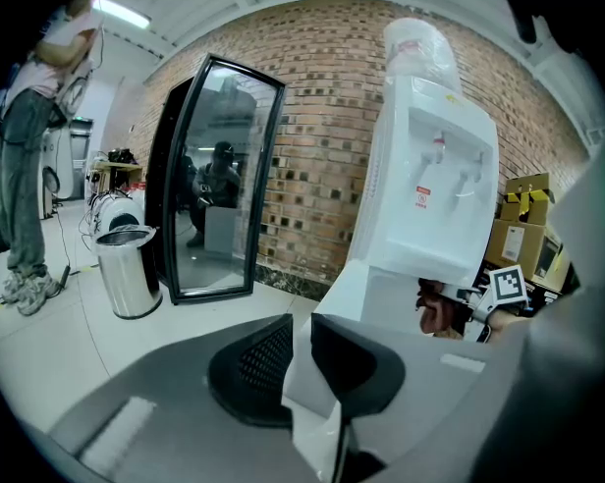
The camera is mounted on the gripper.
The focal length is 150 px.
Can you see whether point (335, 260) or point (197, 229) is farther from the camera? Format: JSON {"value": "point (335, 260)"}
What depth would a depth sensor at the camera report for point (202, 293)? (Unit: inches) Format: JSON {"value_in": 22.1}
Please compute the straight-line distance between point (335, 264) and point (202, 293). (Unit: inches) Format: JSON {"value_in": 25.0}
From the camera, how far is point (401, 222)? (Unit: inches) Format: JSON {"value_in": 10.9}
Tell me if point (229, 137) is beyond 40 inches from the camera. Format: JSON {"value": false}
